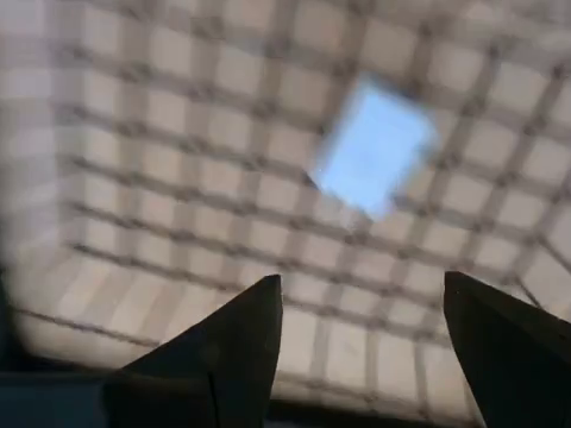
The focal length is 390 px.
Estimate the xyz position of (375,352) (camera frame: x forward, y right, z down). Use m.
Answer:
(0.211, 0.051, 0.078)

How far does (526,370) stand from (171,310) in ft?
0.607

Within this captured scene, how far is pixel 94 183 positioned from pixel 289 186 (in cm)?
9.1

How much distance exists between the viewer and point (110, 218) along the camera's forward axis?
7.64 inches

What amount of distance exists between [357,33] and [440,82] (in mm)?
37

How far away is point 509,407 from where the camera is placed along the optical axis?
7.0cm

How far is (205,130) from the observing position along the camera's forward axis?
0.168 meters

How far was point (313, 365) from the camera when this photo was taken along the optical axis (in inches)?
8.71

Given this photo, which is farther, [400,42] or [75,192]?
[75,192]

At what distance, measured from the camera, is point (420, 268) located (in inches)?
7.22

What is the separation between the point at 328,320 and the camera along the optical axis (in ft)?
0.674

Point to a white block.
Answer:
[371,146]

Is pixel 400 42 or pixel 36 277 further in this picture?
pixel 36 277

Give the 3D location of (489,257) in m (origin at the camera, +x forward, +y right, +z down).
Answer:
(0.176, 0.098, 0.021)

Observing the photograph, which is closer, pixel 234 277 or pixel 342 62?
pixel 342 62

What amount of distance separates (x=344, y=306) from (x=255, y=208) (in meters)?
0.070

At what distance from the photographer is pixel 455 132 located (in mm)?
153

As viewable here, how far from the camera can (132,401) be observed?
41 millimetres
